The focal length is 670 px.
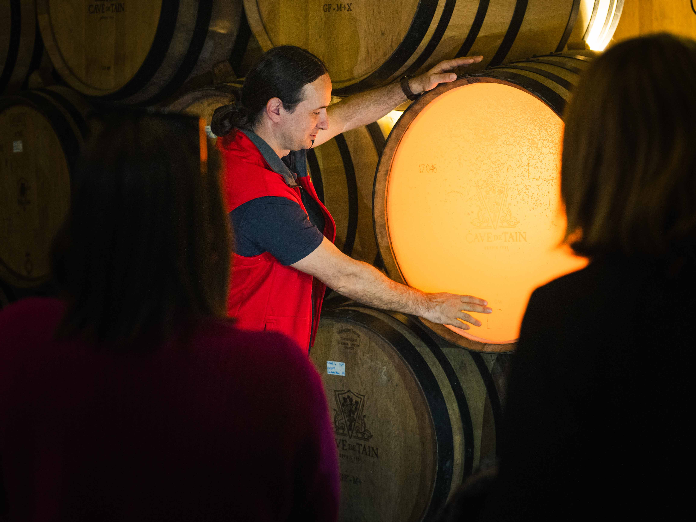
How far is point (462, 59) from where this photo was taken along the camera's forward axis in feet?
6.46

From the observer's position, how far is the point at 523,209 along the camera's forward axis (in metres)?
1.82

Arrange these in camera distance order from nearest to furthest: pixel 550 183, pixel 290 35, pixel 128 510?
pixel 128 510
pixel 550 183
pixel 290 35

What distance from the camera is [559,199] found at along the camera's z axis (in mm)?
1055

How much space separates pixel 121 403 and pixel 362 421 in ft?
4.90

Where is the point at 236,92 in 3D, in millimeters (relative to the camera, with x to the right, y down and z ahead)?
(-414, -630, 2471)

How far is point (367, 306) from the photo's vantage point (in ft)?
7.53

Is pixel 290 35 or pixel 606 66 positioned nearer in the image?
pixel 606 66

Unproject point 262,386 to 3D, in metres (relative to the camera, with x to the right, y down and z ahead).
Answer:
(-0.11, 0.16, 0.87)

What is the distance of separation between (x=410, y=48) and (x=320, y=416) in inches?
55.4

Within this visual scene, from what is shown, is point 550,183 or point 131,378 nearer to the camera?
point 131,378

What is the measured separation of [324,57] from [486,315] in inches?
39.0

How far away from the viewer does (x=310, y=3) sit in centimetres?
220

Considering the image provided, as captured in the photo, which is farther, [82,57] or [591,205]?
[82,57]

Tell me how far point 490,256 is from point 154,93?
167 cm

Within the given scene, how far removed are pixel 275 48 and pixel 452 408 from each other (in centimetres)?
125

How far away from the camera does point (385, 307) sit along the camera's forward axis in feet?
6.73

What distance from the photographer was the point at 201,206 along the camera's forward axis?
942 millimetres

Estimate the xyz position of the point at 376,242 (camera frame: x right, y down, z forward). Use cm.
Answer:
(10, -7, 244)

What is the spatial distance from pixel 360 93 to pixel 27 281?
6.67 feet

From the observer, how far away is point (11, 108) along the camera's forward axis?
127 inches

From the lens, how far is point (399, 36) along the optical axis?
203cm

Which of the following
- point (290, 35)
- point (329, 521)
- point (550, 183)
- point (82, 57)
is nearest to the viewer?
point (329, 521)
